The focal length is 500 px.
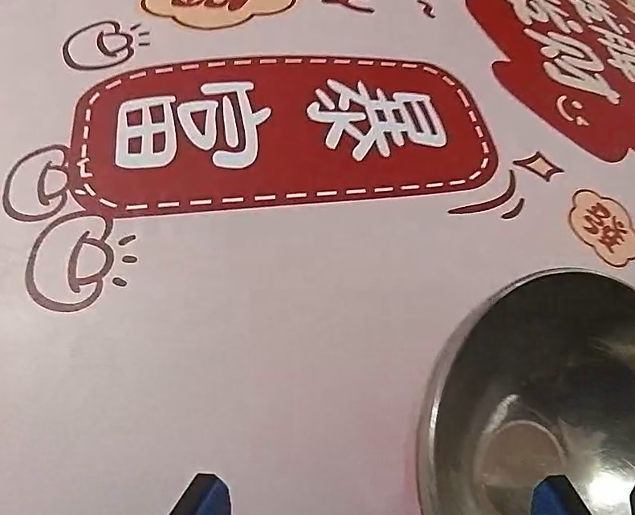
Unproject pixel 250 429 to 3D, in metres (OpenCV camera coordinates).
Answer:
(-0.024, 0.058, 0.162)

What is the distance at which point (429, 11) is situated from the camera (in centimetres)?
30.1

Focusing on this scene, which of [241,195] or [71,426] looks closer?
[71,426]

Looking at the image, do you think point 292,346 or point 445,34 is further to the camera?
point 445,34

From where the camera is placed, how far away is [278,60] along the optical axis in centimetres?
24.7

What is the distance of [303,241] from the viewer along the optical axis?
200mm

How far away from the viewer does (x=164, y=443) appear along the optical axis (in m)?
0.154

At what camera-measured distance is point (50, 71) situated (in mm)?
220

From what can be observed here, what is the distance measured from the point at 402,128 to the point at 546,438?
162 millimetres

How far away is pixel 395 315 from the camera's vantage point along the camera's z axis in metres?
0.193

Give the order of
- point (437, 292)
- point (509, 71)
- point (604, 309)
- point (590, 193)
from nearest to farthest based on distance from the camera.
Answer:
point (604, 309) → point (437, 292) → point (590, 193) → point (509, 71)

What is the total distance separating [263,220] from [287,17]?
0.143 m

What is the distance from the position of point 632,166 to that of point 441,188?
0.162 meters

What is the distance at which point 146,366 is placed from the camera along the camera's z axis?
0.165m

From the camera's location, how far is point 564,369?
0.143 m

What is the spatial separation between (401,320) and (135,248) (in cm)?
10.9

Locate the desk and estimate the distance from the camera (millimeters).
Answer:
(138, 374), 163 millimeters

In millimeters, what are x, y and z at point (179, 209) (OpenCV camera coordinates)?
(-56, -21, 196)
